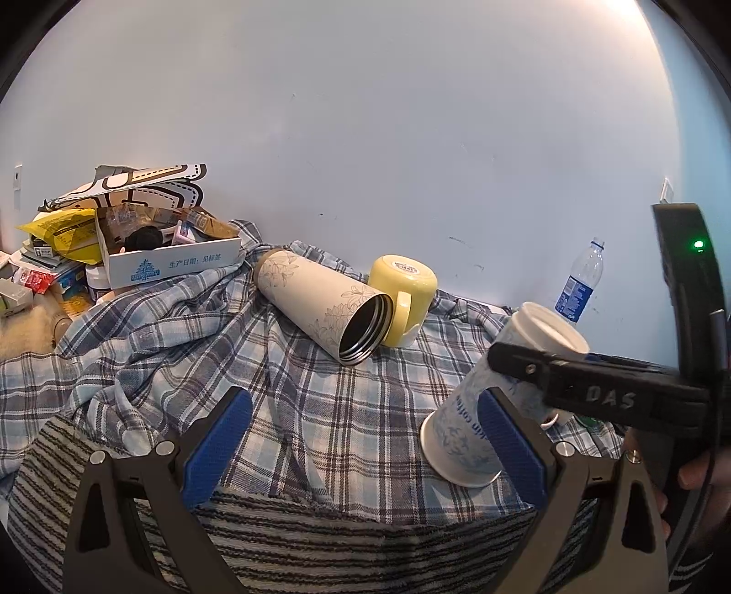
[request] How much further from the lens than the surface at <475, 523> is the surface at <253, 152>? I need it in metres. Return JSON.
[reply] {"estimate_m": 0.271}
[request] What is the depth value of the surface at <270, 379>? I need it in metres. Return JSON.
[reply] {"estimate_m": 0.226}
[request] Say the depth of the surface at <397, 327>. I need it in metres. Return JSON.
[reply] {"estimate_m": 0.289}
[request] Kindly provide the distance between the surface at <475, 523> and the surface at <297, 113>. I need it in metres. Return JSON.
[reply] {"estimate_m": 0.565}
